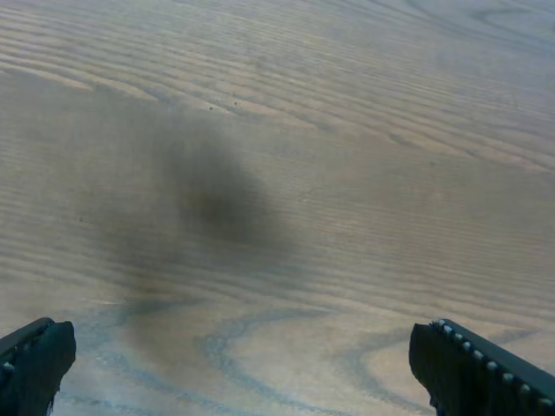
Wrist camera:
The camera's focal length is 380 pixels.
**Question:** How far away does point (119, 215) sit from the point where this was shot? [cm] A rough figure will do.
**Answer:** 30 centimeters or so.

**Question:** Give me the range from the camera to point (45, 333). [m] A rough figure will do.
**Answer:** It's roughly 0.08 meters from the lens.

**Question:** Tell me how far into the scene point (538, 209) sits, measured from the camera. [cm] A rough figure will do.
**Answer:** 42 centimeters from the camera.

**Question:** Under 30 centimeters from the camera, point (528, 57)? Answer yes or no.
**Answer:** no

